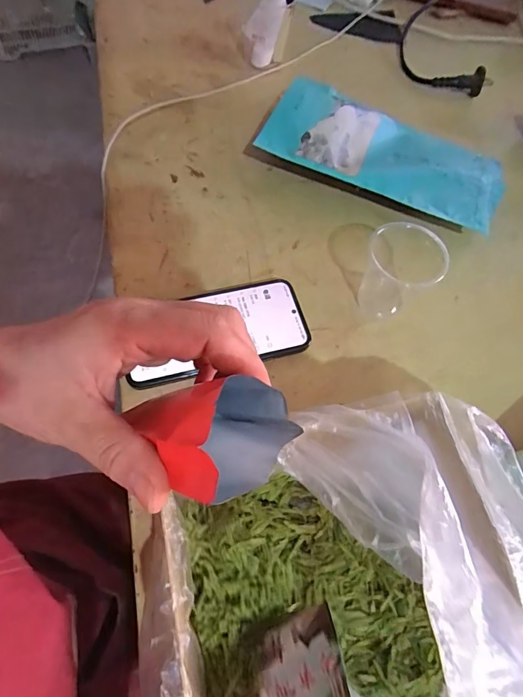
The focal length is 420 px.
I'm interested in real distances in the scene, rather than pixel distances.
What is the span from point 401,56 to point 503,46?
17.8cm

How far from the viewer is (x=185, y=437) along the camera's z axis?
0.158 metres

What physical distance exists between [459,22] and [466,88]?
7.53 inches

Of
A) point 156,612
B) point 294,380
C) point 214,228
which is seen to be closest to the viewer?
point 156,612

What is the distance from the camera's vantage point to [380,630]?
0.269 metres

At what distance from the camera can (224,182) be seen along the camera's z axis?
46.8 cm

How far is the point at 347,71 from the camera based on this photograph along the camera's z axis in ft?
2.000

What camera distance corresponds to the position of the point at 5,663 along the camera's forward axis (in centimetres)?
19.4

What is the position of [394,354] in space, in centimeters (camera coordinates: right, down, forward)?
(12.2, 0.5, 38.9)

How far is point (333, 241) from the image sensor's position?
0.444m

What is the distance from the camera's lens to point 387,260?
16.82 inches

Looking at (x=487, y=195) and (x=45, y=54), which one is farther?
(x=45, y=54)

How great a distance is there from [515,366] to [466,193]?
189 mm

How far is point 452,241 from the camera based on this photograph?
46.3 cm

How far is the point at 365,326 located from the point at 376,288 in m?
0.045

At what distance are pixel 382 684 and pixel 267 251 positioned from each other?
1.171 ft

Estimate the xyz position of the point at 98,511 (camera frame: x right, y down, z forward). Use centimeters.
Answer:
(-17.7, 17.7, 46.0)

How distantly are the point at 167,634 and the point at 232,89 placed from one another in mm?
578

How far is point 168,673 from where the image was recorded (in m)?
0.211

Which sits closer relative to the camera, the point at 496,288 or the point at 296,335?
the point at 296,335

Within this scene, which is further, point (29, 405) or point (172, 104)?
point (172, 104)

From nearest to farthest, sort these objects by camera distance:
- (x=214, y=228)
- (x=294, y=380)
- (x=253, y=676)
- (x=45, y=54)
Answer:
(x=253, y=676), (x=294, y=380), (x=214, y=228), (x=45, y=54)

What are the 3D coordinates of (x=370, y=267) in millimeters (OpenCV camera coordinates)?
(109, -81, 426)
